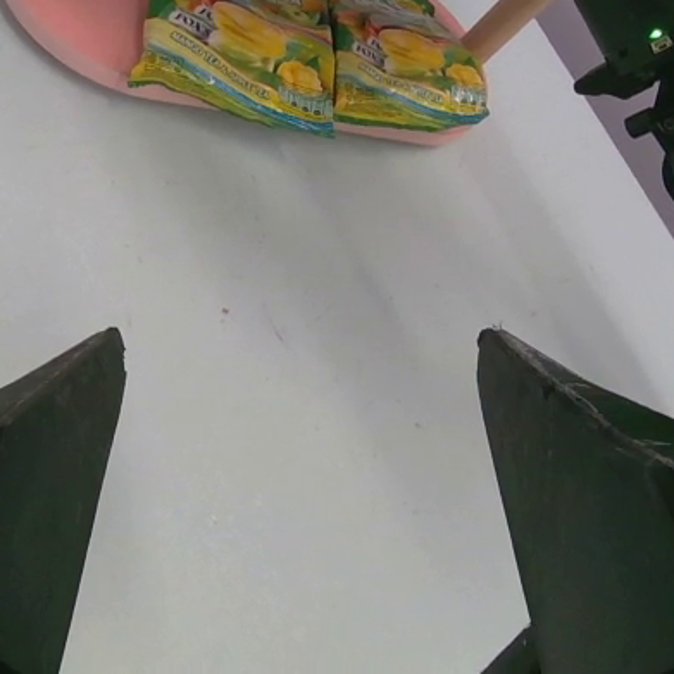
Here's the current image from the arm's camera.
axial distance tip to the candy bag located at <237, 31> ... 29.2 cm.
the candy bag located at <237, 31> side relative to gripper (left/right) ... Left.
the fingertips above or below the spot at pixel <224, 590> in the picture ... Above.
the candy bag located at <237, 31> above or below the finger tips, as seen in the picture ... Above.
